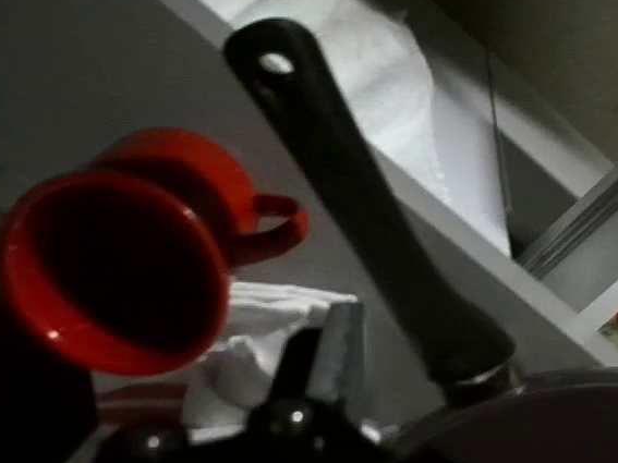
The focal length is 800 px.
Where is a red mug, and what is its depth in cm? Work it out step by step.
Pixel: (129, 232)
Edge pixels: (50, 348), (222, 149)
Size in pixels = sqrt((222 - 50)^2 + (348 - 149)^2) = 263 px
Actual size: about 10.9 cm
Distance = focal length * actual size / size in pixels = 800 * 10.9 / 263 = 33.2 cm
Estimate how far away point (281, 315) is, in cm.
39.2
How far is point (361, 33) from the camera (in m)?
0.67
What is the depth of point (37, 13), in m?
0.36
